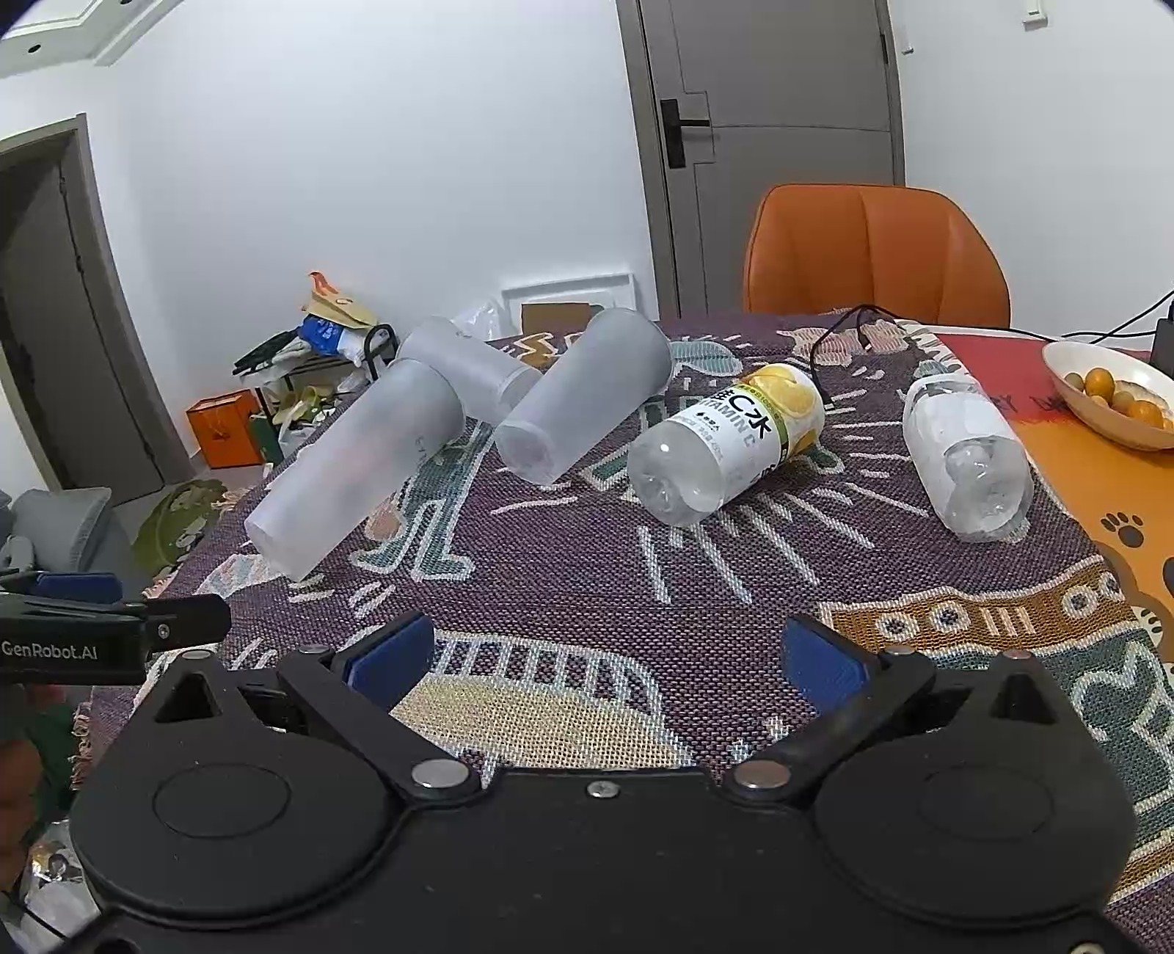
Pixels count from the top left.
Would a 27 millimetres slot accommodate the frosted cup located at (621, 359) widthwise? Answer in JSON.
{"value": false}
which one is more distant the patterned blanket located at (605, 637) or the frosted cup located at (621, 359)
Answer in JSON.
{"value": "frosted cup"}
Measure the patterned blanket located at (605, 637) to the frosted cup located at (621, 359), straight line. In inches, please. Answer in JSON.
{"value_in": 8.6}
